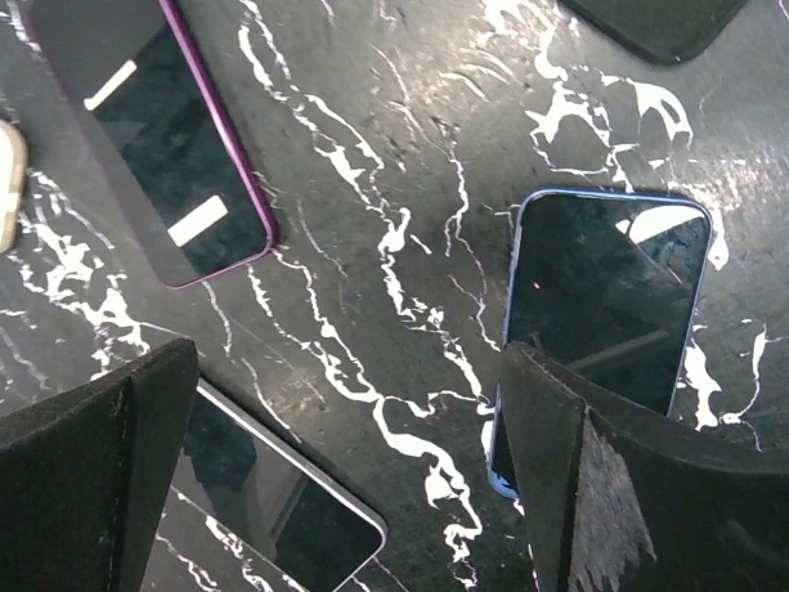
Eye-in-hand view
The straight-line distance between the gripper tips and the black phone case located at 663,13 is 163 mm.
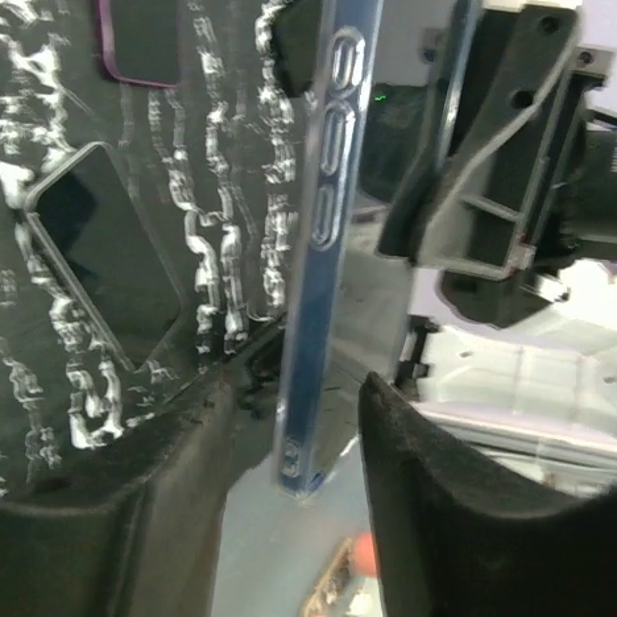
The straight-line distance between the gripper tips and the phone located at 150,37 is 313 mm.
